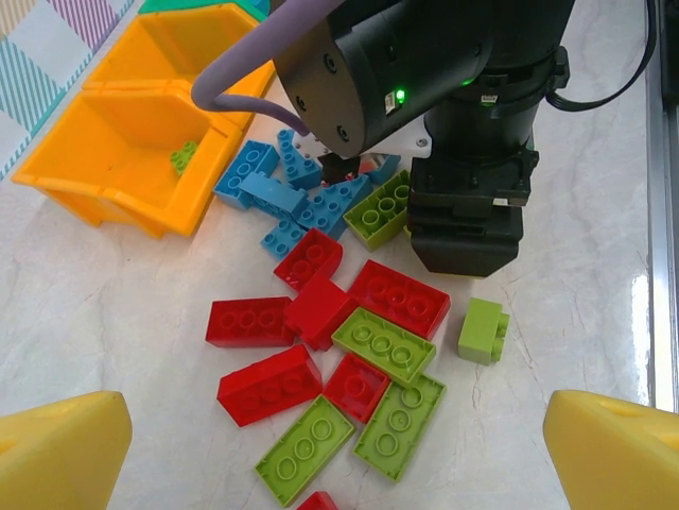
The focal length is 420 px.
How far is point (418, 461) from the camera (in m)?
0.251
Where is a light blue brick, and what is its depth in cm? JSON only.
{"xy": [258, 156], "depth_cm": 38.4}
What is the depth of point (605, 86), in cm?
34.0
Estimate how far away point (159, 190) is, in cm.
43.2
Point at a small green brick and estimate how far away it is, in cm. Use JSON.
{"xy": [484, 329], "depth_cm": 24.6}
